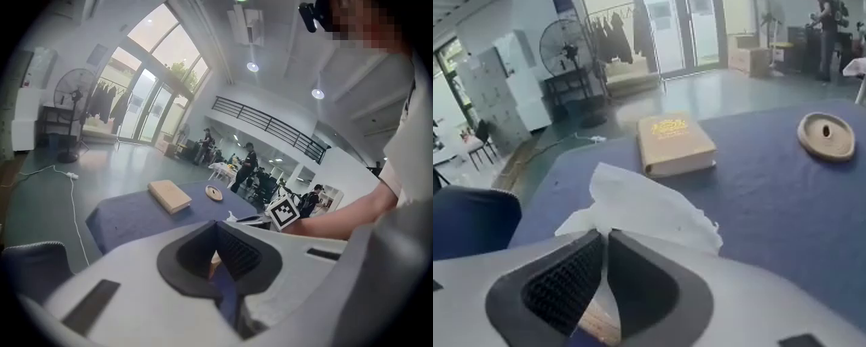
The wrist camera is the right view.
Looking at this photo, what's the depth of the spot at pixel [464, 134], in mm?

2592 millimeters.

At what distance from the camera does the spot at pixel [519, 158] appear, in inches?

87.7 inches.

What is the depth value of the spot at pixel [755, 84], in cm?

281.0 centimeters.

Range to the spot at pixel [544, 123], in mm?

2637 millimeters.

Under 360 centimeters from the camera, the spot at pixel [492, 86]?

Yes.

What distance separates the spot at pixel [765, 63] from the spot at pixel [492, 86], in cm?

489.9 centimeters.

